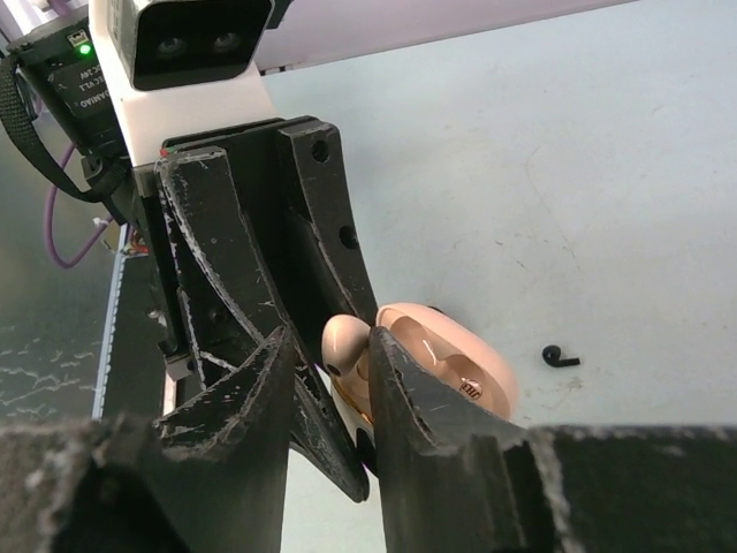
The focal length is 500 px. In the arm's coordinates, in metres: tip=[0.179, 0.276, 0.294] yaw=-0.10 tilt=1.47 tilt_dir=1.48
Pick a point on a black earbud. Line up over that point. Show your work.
Black earbud: at (553, 355)
Where the gripper would land: (329, 336)
Gap right in the image ≈ 0.151 m
Gap up in the image ≈ 0.110 m (measured in the arm's xy plane; from this camera angle, the point appears below the landing spot)
Image right, in the arm's axes = (cos(yaw), sin(yaw)) = (cos(-0.10), sin(-0.10)) = (0.995, -0.100)
Image up, in the arm's axes = (-sin(yaw), cos(yaw)) = (0.100, 0.995)
Move = gap right × image right + gap up × image up = 0.151 × (0.995, -0.100) + 0.110 × (0.100, 0.995) = (0.161, 0.094) m
Goal = tip + move = (0.179, 0.276) + (0.161, 0.094) = (0.340, 0.370) m
Length of the move = √(0.161² + 0.094²) = 0.186 m
Lined up to begin with (within 0.02 m)? 0.186 ≥ 0.02, so no
